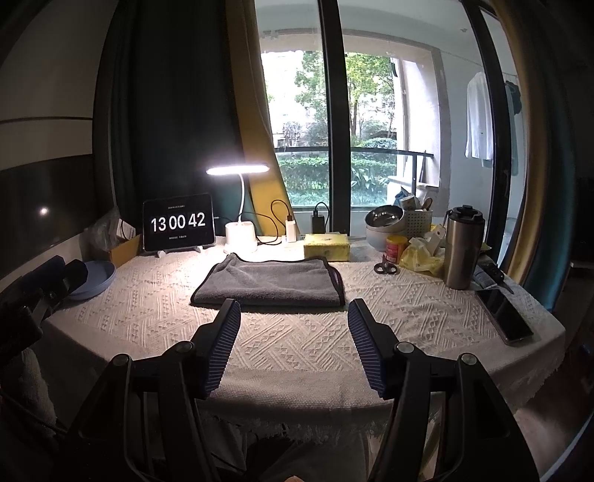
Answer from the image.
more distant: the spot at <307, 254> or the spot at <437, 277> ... The spot at <307, 254>
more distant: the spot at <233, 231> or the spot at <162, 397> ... The spot at <233, 231>
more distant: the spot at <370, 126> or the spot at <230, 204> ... The spot at <370, 126>
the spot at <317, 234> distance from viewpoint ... 64 cm
